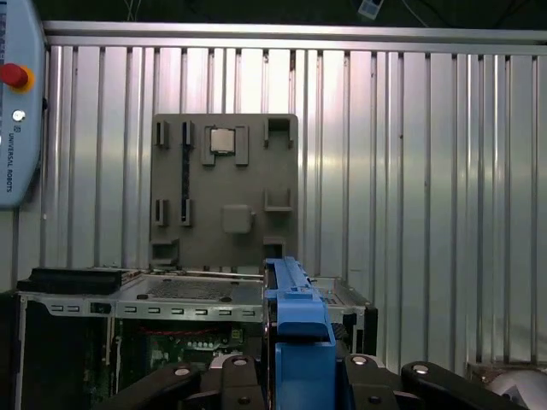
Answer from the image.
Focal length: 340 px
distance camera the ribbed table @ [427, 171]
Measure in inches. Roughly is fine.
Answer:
20 in
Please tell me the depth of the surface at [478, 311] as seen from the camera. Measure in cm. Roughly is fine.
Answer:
49 cm
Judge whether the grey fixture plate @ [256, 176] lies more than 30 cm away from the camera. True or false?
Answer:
True
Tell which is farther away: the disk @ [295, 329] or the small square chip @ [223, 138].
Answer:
The small square chip
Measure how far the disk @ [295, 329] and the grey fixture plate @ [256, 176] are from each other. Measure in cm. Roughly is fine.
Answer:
37 cm
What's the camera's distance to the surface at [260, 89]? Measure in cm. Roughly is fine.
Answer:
50 cm
